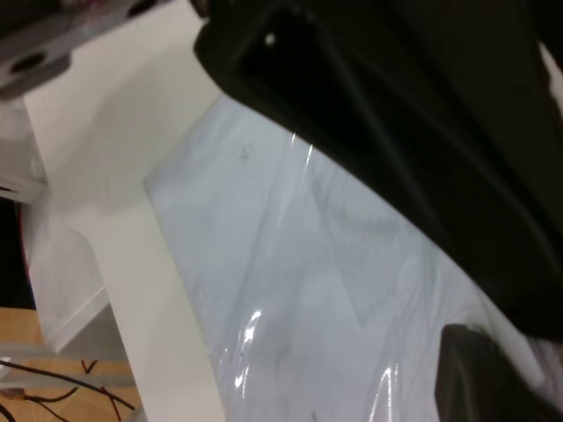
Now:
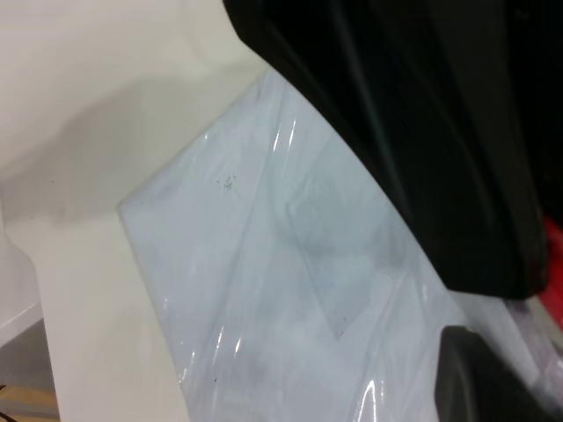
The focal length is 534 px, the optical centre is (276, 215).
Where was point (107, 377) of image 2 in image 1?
[176, 346]
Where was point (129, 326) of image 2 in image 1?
[189, 295]
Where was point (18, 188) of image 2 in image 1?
[66, 176]
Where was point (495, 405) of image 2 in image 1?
on the gripper
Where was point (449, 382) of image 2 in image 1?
on the gripper
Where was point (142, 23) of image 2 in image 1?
out of view
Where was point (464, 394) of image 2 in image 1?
on the gripper
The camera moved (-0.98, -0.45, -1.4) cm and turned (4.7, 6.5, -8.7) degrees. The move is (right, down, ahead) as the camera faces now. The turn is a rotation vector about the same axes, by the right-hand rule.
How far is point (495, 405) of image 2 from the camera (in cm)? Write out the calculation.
Same point in image 1: it moves with the camera, so can't triangulate
Estimated depth ≈ 8.8 cm
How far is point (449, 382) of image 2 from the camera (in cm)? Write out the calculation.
Same point in image 1: it moves with the camera, so can't triangulate
Estimated depth ≈ 11.0 cm
